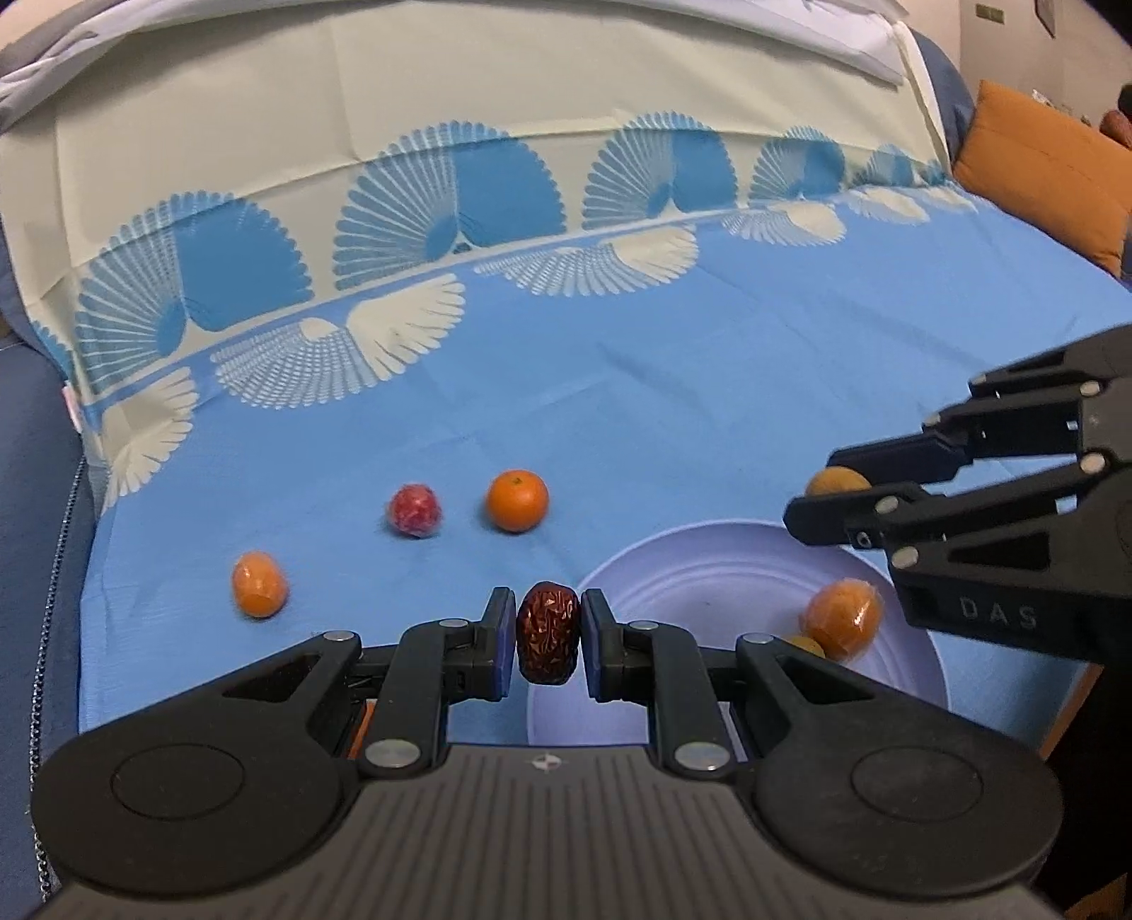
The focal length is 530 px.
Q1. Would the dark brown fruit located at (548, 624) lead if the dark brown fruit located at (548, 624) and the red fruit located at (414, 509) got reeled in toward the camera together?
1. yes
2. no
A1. 1.

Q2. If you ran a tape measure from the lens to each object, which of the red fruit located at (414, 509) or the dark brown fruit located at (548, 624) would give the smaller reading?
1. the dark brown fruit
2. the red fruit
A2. 1.

